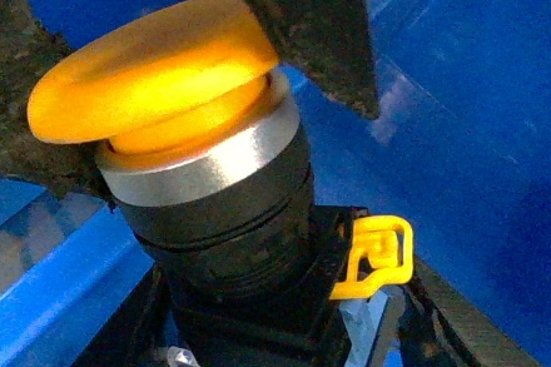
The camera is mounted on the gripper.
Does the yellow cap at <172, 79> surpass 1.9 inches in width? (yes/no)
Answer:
No.
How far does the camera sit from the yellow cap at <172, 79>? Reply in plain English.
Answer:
From the lens, the yellow cap at <172, 79> is about 2.2 inches away.
